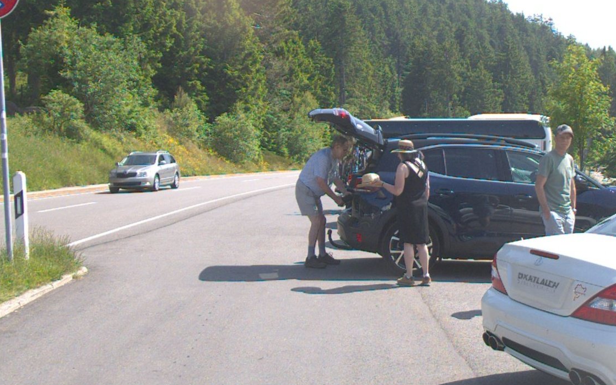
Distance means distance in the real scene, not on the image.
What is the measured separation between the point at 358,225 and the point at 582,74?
1655cm

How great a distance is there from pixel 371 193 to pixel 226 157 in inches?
2517

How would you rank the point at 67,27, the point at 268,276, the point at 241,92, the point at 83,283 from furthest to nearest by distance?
the point at 241,92
the point at 67,27
the point at 268,276
the point at 83,283

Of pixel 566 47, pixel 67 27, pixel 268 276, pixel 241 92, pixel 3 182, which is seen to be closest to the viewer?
pixel 268 276

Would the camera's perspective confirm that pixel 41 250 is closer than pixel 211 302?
No

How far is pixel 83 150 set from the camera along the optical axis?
46576 mm

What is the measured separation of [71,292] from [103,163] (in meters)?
38.0

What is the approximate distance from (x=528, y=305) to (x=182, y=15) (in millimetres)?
73878

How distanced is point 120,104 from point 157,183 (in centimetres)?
2086

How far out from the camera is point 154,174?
34155 mm

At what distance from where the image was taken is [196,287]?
9.82 metres

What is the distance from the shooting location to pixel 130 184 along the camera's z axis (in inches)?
1339

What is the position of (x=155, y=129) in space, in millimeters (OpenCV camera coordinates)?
(-10583, -4223, 62982)

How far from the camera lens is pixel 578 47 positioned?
25.4 metres

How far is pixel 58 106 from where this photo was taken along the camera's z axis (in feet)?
151

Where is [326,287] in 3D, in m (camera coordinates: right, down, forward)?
(0.21, 1.00, 9.84)

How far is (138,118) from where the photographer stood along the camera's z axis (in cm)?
5708

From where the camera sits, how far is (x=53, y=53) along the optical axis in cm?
5064

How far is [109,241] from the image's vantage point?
47.8 ft

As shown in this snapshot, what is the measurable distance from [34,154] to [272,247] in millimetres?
29472

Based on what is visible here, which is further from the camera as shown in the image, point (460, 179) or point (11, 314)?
point (460, 179)

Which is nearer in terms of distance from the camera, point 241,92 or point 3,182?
point 3,182

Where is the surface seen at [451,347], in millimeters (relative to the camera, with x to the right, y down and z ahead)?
(1137, 1171, 7036)
